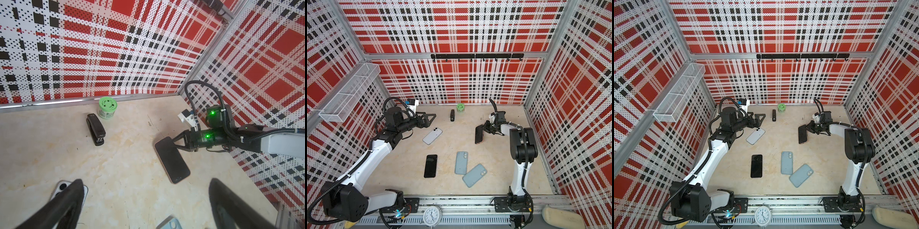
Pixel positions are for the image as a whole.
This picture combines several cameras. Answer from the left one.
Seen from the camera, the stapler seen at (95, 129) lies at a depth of 15.4 in.
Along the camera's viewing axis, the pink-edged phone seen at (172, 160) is 19.3 in out.
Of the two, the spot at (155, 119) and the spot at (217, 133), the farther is the spot at (155, 119).
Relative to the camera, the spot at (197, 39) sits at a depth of 25.9 in.
